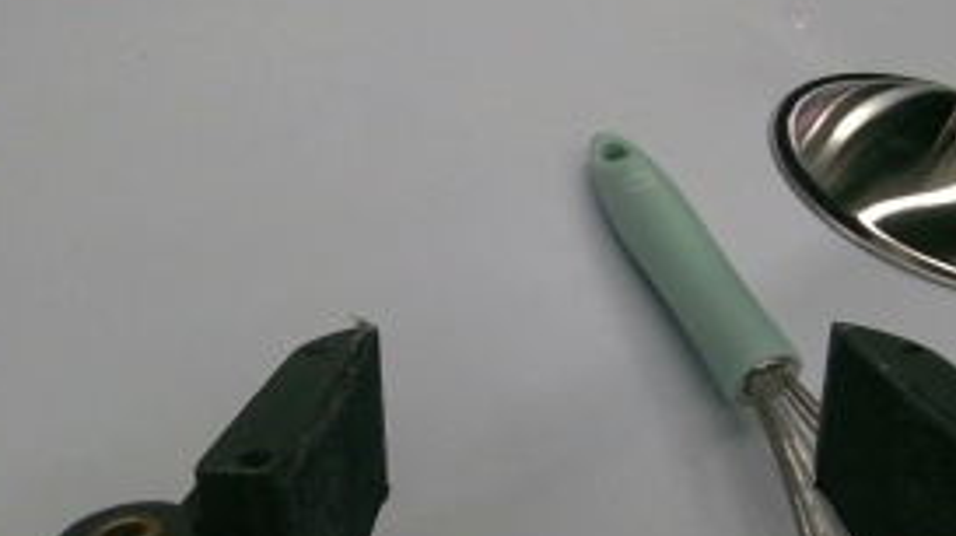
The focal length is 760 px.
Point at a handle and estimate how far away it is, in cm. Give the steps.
Location: (740, 341)
Endpoints: (653, 282), (712, 243)
Apparent size = √((712 - 653)² + (282 - 243)²) = 71 px
Actual size ≈ 2.1 cm
Depth = focal length · actual size / apparent size = 760 · 2.1 / 71 = 22.5 cm
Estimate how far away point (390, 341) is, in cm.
22.4
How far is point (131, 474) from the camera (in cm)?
18.8
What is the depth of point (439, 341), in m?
0.23
